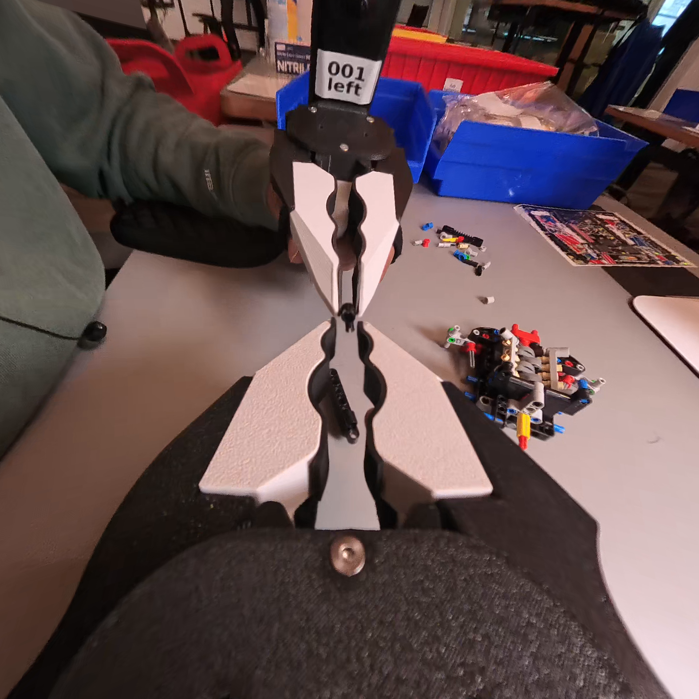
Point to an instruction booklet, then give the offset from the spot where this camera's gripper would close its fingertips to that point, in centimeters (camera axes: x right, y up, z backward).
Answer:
[597,238], offset (37.1, 15.1, -28.5)

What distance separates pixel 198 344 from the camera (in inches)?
9.24

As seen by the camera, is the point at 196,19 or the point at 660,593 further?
the point at 196,19

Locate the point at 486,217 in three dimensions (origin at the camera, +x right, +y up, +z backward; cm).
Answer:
(20.8, 20.0, -44.5)

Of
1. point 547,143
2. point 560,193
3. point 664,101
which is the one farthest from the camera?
point 664,101

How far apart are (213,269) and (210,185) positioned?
84 mm

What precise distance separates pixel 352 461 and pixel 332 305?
0.101 metres

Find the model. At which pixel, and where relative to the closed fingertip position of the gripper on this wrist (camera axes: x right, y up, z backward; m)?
[522,382], offset (0.113, -0.036, -0.039)

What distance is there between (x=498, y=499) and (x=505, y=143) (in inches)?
20.11

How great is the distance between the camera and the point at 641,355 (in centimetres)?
28.1

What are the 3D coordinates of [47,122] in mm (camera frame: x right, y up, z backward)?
(-256, 192, -248)

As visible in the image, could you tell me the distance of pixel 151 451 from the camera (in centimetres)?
17.8

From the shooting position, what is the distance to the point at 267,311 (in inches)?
10.49

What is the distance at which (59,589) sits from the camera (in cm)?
13.5

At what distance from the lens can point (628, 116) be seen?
1526 millimetres

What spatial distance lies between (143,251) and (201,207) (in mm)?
76

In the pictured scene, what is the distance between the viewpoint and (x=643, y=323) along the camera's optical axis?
31.3cm

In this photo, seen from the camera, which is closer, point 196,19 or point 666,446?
point 666,446

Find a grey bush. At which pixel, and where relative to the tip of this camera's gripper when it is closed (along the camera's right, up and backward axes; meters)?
(488, 300), offset (0.143, 0.037, -0.150)

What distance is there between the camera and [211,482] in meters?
0.065
